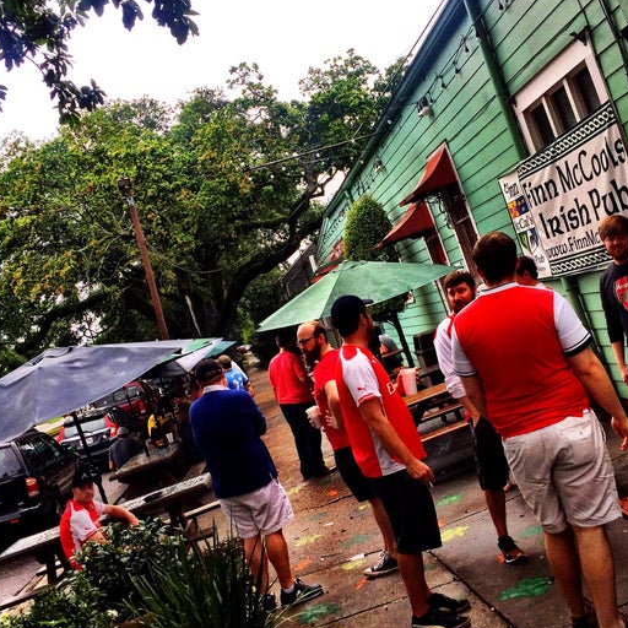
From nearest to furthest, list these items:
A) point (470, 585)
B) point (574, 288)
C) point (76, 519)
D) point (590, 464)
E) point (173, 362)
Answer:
point (590, 464) < point (470, 585) < point (76, 519) < point (574, 288) < point (173, 362)

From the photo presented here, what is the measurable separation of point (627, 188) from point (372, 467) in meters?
3.47

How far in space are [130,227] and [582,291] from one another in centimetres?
1673

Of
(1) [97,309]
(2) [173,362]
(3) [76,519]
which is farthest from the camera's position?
(1) [97,309]

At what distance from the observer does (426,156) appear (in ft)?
32.5

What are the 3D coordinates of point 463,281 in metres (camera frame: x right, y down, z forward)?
(1.05, -0.23, 4.43)

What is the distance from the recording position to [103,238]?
20027mm

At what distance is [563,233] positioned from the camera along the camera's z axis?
640 centimetres

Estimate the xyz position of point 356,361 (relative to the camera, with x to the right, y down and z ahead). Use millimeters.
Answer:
(236, 261, 3518)

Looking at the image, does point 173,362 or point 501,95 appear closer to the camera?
point 501,95

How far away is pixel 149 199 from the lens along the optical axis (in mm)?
20351

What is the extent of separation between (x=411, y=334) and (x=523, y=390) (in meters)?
10.9

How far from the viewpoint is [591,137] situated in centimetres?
558

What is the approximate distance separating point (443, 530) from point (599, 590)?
2.28 m

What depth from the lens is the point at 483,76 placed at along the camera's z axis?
7299mm

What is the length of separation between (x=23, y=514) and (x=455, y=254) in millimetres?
7479

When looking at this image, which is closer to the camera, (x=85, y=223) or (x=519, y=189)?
(x=519, y=189)

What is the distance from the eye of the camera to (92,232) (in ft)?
65.0

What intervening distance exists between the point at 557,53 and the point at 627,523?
417 centimetres

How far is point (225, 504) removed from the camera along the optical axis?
4566 millimetres

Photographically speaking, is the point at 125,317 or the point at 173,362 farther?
the point at 125,317

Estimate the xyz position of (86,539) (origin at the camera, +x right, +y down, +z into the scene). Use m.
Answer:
(-1.81, 1.79, 5.18)

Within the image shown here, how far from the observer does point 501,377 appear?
113 inches
